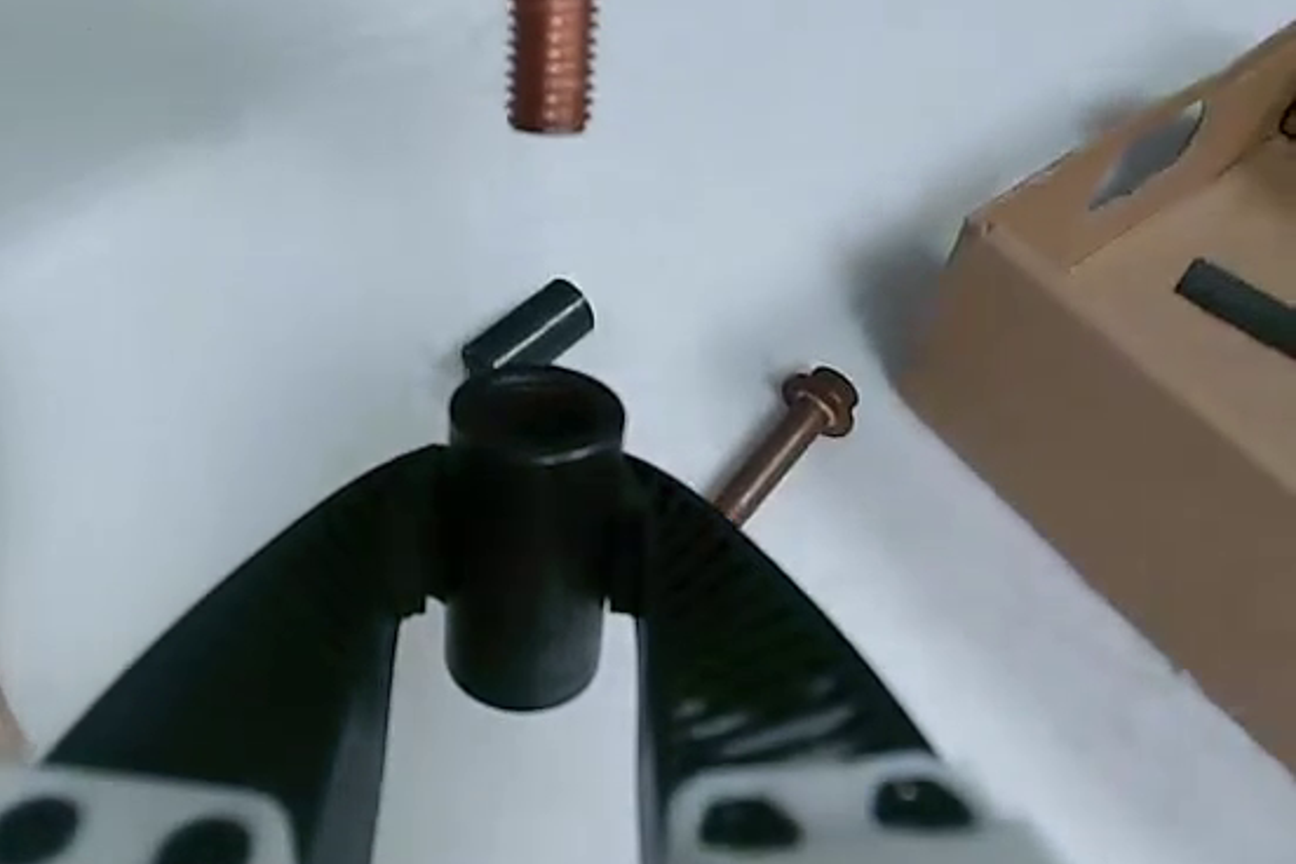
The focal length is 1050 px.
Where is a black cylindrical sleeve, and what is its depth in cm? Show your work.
Pixel: (529, 578)
Opposite edges: (444, 529), (605, 547)
Apparent span = √((605 − 444)² + (547 − 529)²) = 162 px
Actual span ≈ 1.9 cm
Distance = focal length × actual span ÷ apparent span = 1050 × 1.9 ÷ 162 = 12.3 cm
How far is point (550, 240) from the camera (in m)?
0.316
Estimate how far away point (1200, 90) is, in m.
0.287
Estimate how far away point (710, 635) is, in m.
0.100
